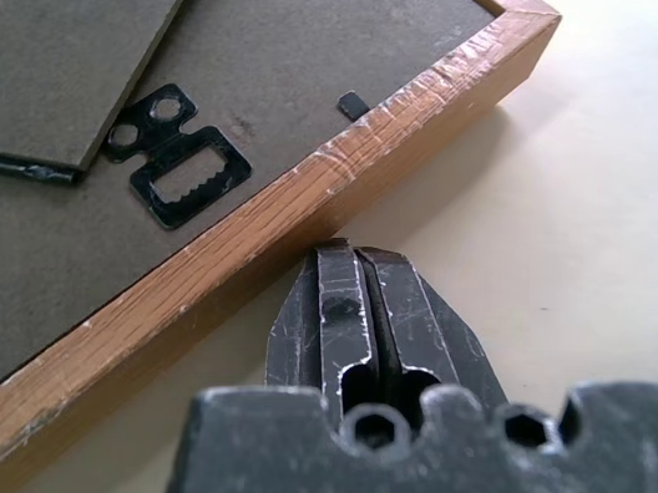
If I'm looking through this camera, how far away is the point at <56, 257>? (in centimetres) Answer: It's about 9.1 centimetres away.
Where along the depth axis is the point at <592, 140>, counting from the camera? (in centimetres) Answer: Somewhere near 12.9 centimetres.
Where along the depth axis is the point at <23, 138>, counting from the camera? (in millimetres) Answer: About 100 millimetres.
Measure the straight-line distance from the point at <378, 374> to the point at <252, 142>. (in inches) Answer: Estimated: 2.2 inches.
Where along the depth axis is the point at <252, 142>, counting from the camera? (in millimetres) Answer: It's 101 millimetres away.
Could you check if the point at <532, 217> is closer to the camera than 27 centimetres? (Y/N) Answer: Y
